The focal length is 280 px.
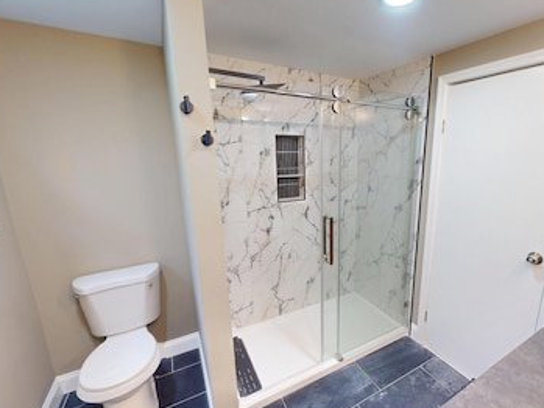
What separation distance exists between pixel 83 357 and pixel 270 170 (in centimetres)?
183

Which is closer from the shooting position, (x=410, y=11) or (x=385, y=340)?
(x=410, y=11)

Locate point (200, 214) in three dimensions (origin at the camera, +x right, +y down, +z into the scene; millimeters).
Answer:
(-271, 47, 1326)

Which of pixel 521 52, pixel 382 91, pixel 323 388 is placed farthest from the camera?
pixel 382 91

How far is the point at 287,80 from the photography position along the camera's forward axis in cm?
233

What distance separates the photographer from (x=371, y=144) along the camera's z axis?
2375 mm

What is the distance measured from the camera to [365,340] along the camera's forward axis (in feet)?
7.08

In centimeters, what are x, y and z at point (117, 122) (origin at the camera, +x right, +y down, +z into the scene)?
(-88, -50, 200)

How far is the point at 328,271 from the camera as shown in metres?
2.44

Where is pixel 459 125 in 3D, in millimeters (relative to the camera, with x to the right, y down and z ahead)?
(1247, -515, 1605)

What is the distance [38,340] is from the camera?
2.00 m

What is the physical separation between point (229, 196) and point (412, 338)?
6.27ft

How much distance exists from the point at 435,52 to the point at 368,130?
0.78 metres

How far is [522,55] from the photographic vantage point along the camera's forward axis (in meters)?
1.23

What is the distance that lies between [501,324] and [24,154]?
296 centimetres

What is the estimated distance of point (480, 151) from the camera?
1489mm

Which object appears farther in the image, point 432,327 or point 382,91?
point 382,91

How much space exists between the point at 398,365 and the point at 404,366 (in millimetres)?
46

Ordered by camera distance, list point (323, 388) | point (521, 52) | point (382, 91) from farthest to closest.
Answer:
1. point (382, 91)
2. point (323, 388)
3. point (521, 52)

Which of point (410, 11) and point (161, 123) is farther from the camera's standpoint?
point (161, 123)

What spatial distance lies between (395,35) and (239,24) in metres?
0.88

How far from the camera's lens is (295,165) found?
8.22ft

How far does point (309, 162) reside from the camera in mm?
2483
